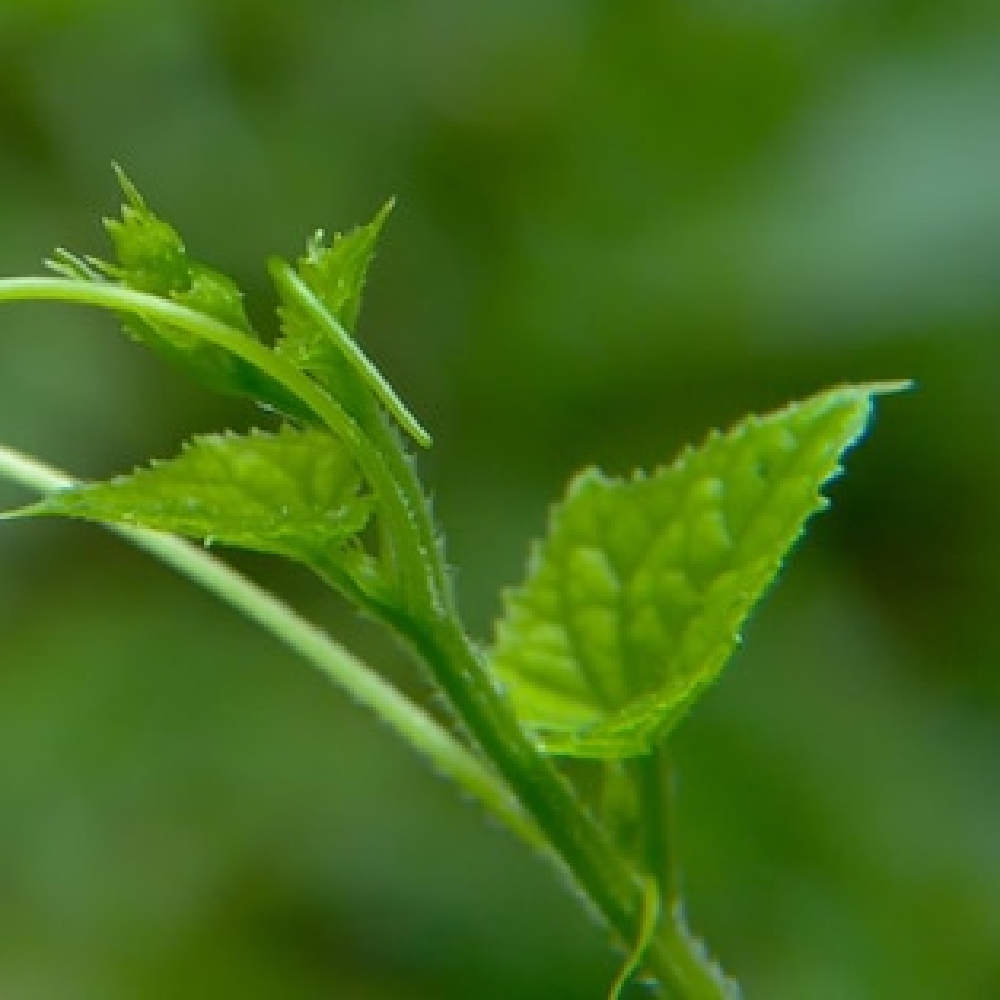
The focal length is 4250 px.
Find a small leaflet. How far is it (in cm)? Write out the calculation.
Pixel: (664, 578)
Edges: (523, 721), (848, 386)
Size in pixels = √((848 - 523)² + (721 - 386)²) = 467 px
True size ≈ 2.3 cm
Distance from the camera = focal length · true size / size in pixels = 4250 · 2.3 / 467 = 20.9 cm
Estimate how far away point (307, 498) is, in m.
0.194
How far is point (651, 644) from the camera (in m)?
0.206
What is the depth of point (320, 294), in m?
0.195
